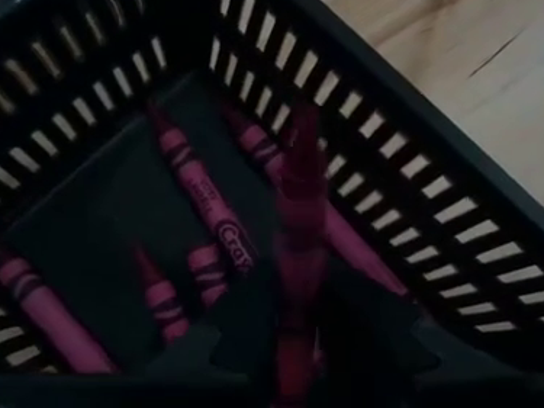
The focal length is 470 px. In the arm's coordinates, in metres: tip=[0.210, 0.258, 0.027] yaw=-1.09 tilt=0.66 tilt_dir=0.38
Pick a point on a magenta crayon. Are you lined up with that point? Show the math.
Magenta crayon: pixel (73, 340)
Where the gripper would land if it went straight down: (288, 293)
Offset right in the image ~ -0.057 m
Offset up in the image ~ -0.013 m
Image right, in the arm's axes = (cos(yaw), sin(yaw)) = (cos(-1.09), sin(-1.09)) = (0.462, -0.887)
Image up, in the arm's axes = (-sin(yaw), cos(yaw)) = (0.887, 0.462)
Move = offset right * image right + offset up * image up = -0.057 * (0.462, -0.887) + (-0.013) * (0.887, 0.462) = (-0.038, 0.045) m
Target = tip + move = (0.210, 0.258) + (-0.038, 0.045) = (0.172, 0.303) m
Distance to move = sqrt((-0.038)**2 + 0.045**2) = 0.059 m
Lined up (within 0.02 m)? 0.059 >= 0.02, so no
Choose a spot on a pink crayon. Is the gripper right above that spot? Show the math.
Pink crayon: pixel (205, 260)
Where the gripper would land if it went straight down: (288, 293)
Offset right in the image ~ -0.025 m
Offset up in the image ~ 0.008 m
Image right, in the arm's axes = (cos(yaw), sin(yaw)) = (cos(-1.09), sin(-1.09)) = (0.462, -0.887)
Image up, in the arm's axes = (-sin(yaw), cos(yaw)) = (0.887, 0.462)
Move = offset right * image right + offset up * image up = -0.025 * (0.462, -0.887) + 0.008 * (0.887, 0.462) = (-0.004, 0.026) m
Target = tip + move = (0.210, 0.258) + (-0.004, 0.026) = (0.206, 0.284) m
Distance to move = sqrt((-0.004)**2 + 0.026**2) = 0.026 m
Lined up (within 0.02 m)? 0.026 >= 0.02, so no
